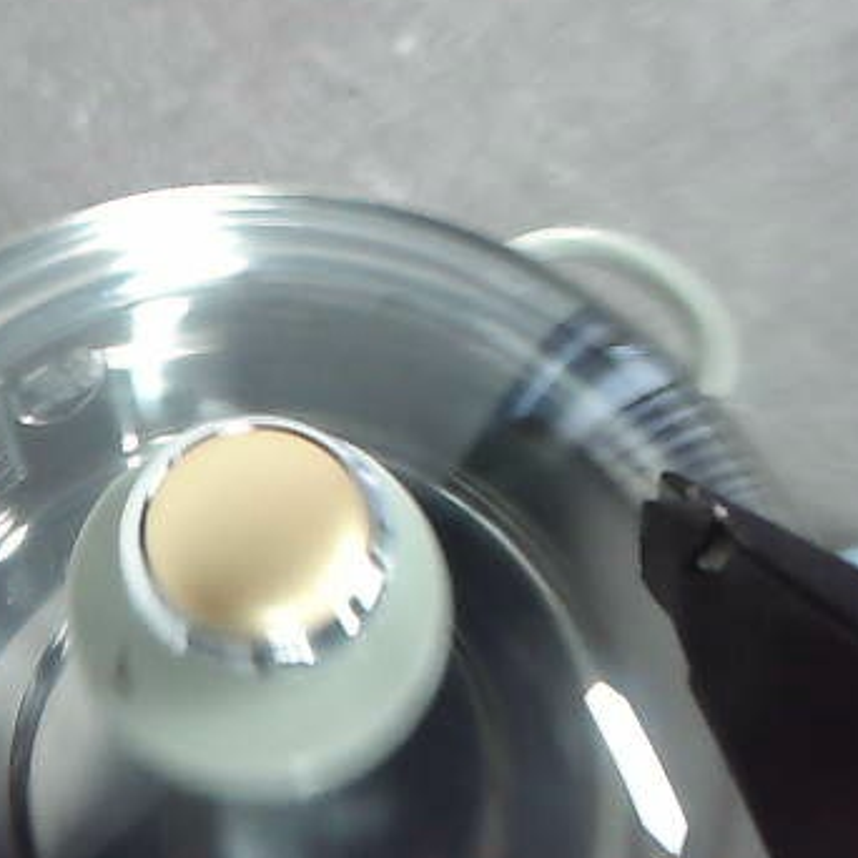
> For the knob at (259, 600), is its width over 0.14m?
No.
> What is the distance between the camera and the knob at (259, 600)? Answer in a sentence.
Seen from the camera, the knob at (259, 600) lies at a depth of 0.184m.
